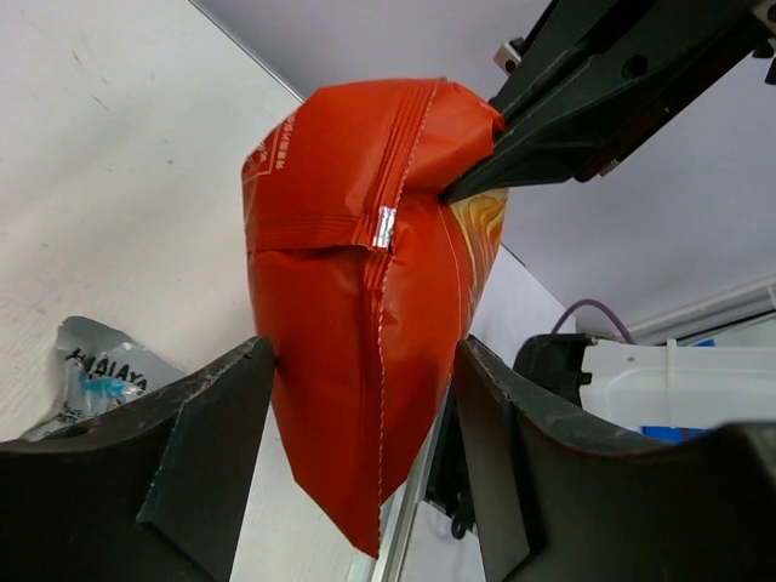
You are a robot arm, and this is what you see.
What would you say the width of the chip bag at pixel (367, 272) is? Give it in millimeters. 81 mm
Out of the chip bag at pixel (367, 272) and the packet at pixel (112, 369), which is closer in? The chip bag
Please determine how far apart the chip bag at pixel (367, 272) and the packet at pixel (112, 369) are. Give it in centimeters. 24 cm
